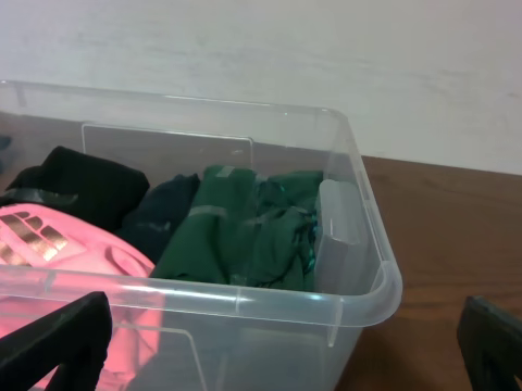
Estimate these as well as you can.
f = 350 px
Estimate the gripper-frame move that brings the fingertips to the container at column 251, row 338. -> 16 millimeters to the left, then 63 millimeters down, then 54 millimeters forward
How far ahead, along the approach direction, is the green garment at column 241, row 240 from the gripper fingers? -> 182 millimeters
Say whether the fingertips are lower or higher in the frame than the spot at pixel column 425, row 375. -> higher
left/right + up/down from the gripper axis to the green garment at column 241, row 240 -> 36 millimeters to the left, then 88 millimeters down
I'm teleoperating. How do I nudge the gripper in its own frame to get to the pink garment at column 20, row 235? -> 192 millimeters to the left, then 61 millimeters down, then 145 millimeters forward
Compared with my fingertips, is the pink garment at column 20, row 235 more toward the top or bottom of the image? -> top
